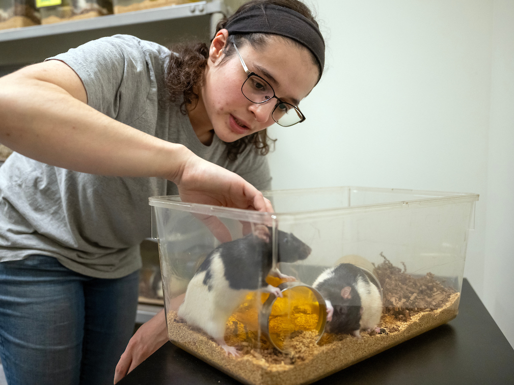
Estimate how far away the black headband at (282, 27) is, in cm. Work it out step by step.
Edge pixels: (224, 27), (323, 68)
Physical size: about 18.7 cm
Size in the image = sqrt((323 - 224)^2 + (68 - 27)^2) = 107 px
Focal length: about 480 px
Distance from the camera = focal length * physical size / size in the image = 480 * 18.7 / 107 = 83.9 cm
